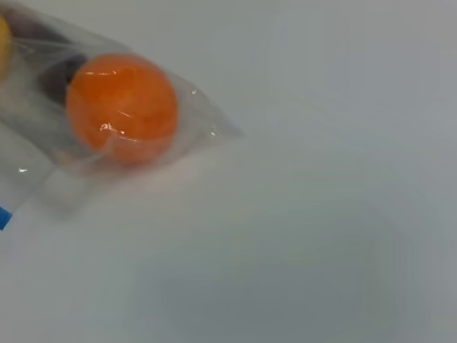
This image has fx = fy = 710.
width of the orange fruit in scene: 0.08 metres
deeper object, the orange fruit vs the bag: The bag
